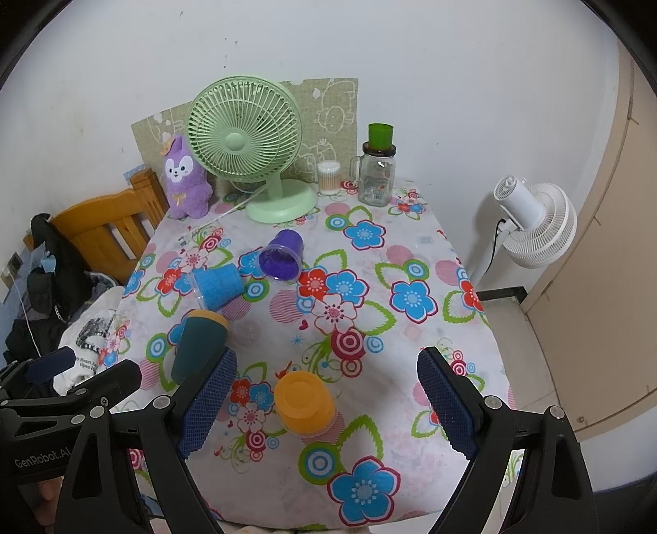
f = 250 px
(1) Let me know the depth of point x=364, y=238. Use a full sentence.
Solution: In camera coordinates, point x=364, y=238 has a depth of 50.2 cm.
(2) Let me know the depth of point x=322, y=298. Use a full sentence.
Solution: In camera coordinates, point x=322, y=298 has a depth of 41.4 cm.
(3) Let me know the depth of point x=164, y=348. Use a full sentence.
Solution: In camera coordinates, point x=164, y=348 has a depth of 35.9 cm.
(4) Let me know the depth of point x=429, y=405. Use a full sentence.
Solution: In camera coordinates, point x=429, y=405 has a depth of 29.1 cm.
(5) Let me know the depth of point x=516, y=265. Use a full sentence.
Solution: In camera coordinates, point x=516, y=265 has a depth of 104.3 cm.
